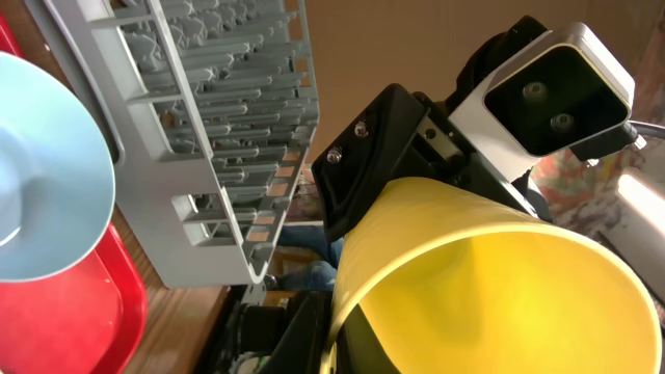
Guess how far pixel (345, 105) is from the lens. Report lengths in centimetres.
Approx. 78.1 centimetres
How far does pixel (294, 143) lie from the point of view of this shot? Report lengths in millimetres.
Approx. 605 millimetres
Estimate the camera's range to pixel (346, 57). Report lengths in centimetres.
Approx. 72.5 centimetres
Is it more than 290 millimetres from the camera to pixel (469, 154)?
No
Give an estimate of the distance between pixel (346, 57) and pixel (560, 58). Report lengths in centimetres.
Approx. 63.6 centimetres
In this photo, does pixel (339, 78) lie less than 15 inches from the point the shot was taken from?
No
